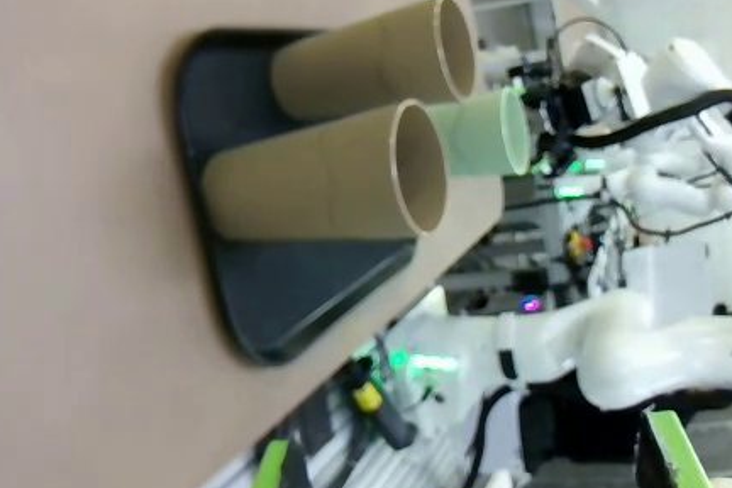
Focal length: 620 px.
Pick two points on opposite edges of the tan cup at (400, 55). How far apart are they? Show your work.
Real size ≈ 17.0 cm
Opposite edges: (272, 77), (473, 44)
Size in pixels = sqrt((473 - 272)^2 + (77 - 44)^2) = 204 px
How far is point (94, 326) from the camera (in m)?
0.325
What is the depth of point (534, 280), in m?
2.444
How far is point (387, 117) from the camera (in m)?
0.356
